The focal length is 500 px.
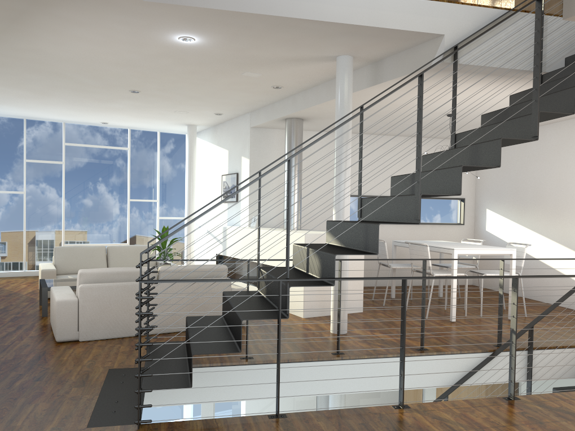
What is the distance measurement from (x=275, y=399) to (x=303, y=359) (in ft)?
3.47

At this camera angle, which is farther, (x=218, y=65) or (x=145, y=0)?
(x=218, y=65)

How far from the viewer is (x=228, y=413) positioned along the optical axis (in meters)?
4.30

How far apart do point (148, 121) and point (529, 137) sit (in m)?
5.92

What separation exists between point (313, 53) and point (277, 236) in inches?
78.9

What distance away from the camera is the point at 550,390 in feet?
16.5

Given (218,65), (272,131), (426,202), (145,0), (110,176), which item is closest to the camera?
(145,0)

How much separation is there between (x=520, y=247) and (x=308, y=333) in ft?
8.55

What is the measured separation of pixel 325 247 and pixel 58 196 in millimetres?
6171

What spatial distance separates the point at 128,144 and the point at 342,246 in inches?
242

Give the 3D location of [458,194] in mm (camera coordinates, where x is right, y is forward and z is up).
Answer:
(965, 2828, 119)

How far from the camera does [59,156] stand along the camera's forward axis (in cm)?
792

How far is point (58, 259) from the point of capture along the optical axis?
6.28 metres

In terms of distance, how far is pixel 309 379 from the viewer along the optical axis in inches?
141

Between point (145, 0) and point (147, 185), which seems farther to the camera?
point (147, 185)

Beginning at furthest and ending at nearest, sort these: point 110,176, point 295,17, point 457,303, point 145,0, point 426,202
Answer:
point 110,176
point 426,202
point 457,303
point 295,17
point 145,0

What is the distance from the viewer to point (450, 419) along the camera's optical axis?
8.32 feet

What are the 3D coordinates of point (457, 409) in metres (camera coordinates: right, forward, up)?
(0.92, 2.68, -1.05)

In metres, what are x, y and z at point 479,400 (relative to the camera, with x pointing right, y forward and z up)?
(1.09, 2.82, -1.05)

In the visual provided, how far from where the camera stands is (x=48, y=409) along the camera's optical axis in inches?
101

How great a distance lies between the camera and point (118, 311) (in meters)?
4.04

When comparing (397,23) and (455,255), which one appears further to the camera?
(455,255)

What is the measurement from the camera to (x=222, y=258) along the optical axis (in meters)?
6.86
